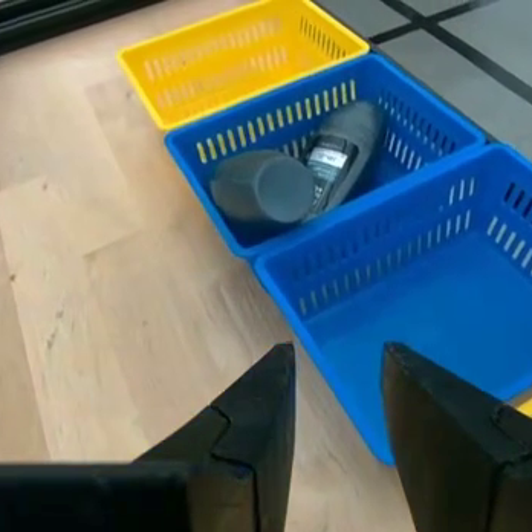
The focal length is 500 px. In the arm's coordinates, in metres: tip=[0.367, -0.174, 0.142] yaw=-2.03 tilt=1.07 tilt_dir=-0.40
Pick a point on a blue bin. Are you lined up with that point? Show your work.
Blue bin: at (474, 268)
Where the gripper would land, going straight down: (345, 526)
Offset right in the picture ≈ 0.084 m
Offset up in the picture ≈ 0.133 m
Picture right, in the arm's axes = (cos(yaw), sin(yaw)) = (cos(-2.03), sin(-2.03)) = (-0.443, -0.896)
Picture up, in the arm's axes = (-sin(yaw), cos(yaw)) = (0.896, -0.443)
Move = offset right × picture right + offset up × picture up = 0.084 × (-0.443, -0.896) + 0.133 × (0.896, -0.443) = (0.082, -0.134) m
New position = tip + move = (0.367, -0.174) + (0.082, -0.134) = (0.449, -0.308) m
Length of the move = √(0.082² + (-0.134)²) = 0.157 m
Lined up (within 0.02 m)? 0.157 ≥ 0.02, so no
